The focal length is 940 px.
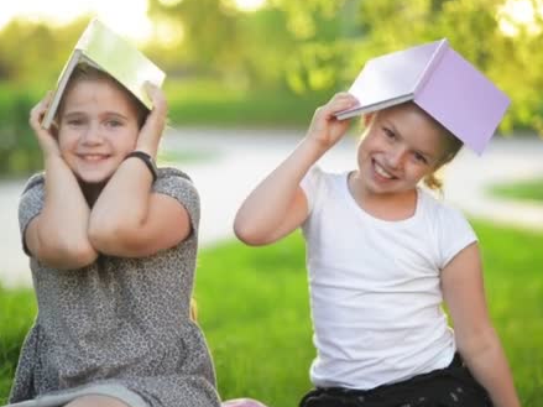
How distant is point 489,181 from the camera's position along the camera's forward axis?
618 inches

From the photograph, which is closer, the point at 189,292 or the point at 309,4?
the point at 189,292

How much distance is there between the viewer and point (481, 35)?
4729 millimetres

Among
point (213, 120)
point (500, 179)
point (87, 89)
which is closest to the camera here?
point (87, 89)

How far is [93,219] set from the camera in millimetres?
2352

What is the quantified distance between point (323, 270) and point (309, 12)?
3.56 metres

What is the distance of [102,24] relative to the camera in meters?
2.45

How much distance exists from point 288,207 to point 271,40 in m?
36.1

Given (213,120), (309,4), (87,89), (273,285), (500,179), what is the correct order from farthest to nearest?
(213,120)
(500,179)
(273,285)
(309,4)
(87,89)

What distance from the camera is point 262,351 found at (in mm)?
4891

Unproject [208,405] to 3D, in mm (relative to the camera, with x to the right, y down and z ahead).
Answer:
(-168, 538, 2497)

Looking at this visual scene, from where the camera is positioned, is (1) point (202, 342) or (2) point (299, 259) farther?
(2) point (299, 259)

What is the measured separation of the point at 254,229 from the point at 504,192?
11619mm

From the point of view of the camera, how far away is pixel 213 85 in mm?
47010

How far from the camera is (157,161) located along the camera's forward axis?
280 cm

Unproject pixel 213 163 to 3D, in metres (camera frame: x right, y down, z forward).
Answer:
(-1.11, -0.76, 17.86)

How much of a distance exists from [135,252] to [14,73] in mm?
34268

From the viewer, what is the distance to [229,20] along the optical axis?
16111mm

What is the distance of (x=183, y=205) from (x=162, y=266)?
178 mm

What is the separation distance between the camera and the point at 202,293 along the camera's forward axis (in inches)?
269

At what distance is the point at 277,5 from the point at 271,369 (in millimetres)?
2820

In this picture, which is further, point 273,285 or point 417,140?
point 273,285

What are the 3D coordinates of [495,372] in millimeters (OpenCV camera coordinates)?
(655, 496, 2736)
